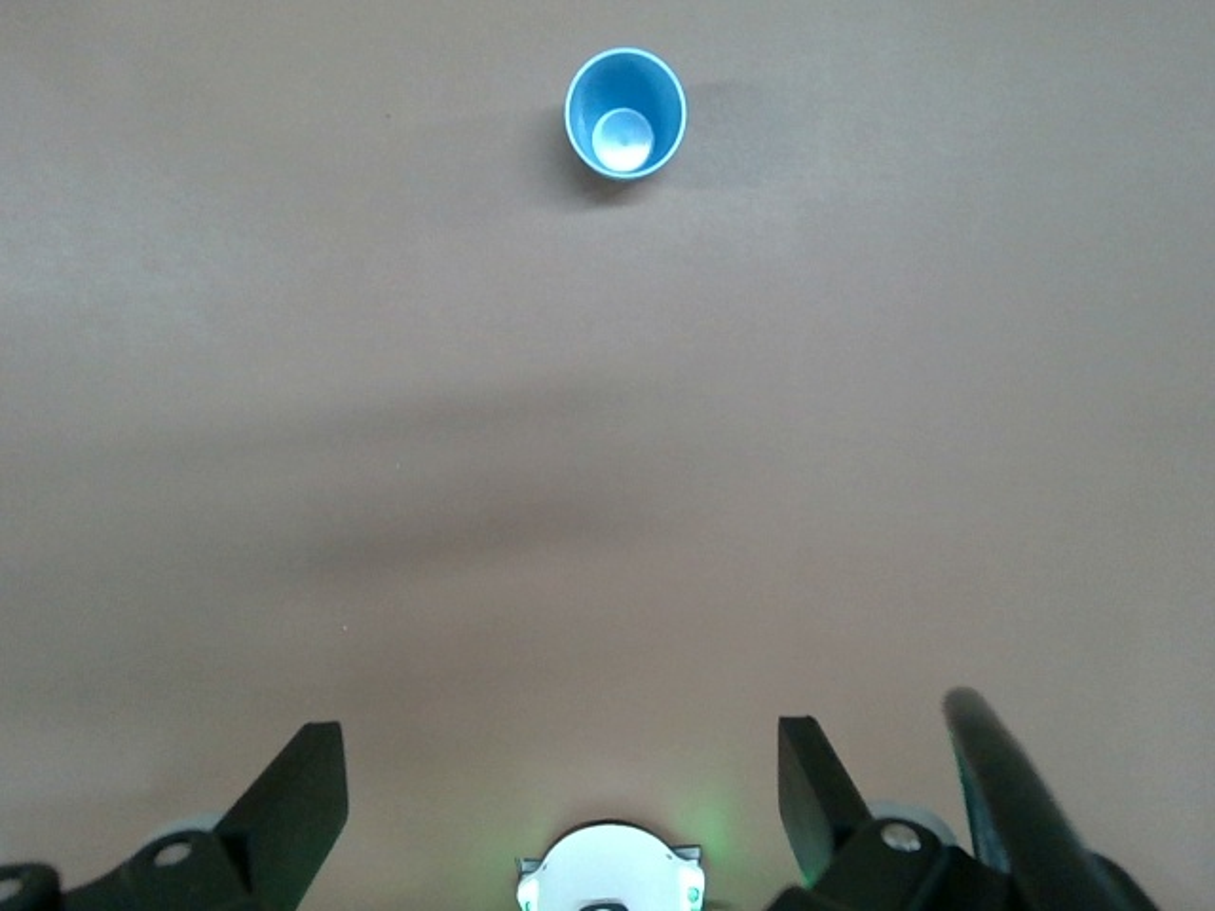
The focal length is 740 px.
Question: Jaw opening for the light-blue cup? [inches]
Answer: approx. 3 inches

